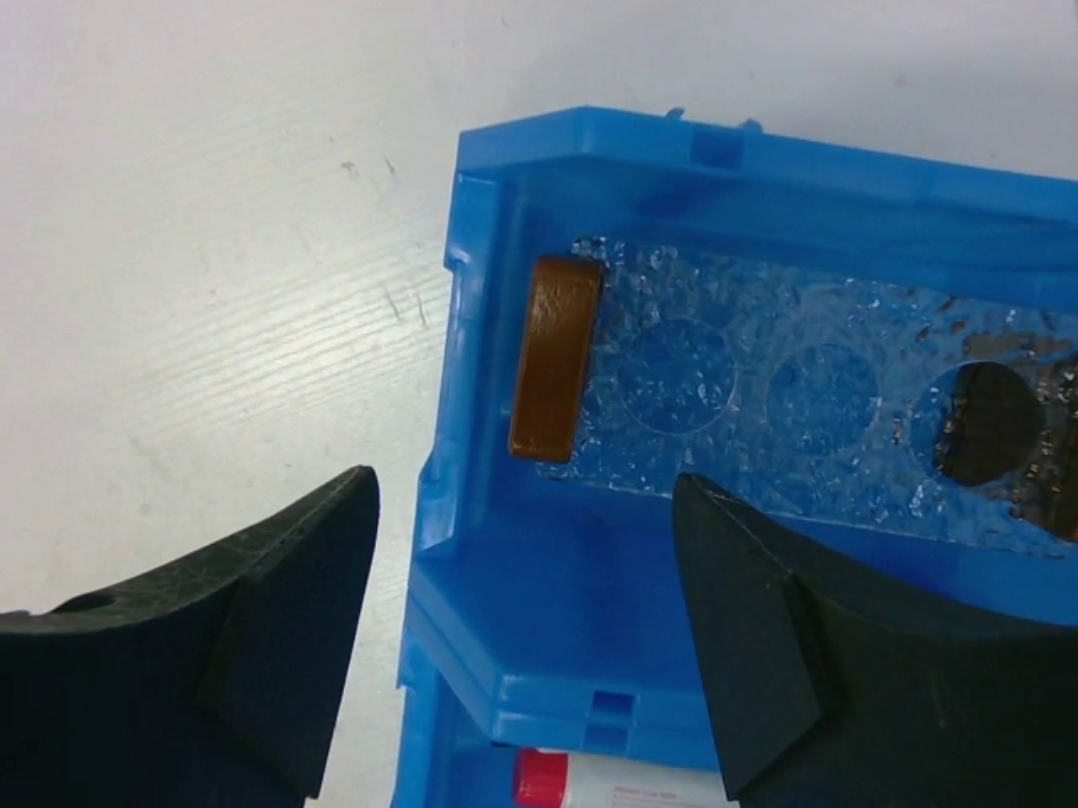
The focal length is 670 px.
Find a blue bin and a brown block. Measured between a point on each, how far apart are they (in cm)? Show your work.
Blue bin: pixel (817, 281), depth ≈ 19.8 cm
Brown block: pixel (566, 285), depth ≈ 18.6 cm
Difference in the image plane ≈ 7.6 cm
Depth difference = 19.8 - 18.6 = 1.2 cm
Total distance = √(difference in the image plane² + depth difference²) = √(7.6² + 1.2²) = 7.7 cm
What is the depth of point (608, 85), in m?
0.252
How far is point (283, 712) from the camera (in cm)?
9.3
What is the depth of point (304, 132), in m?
0.257
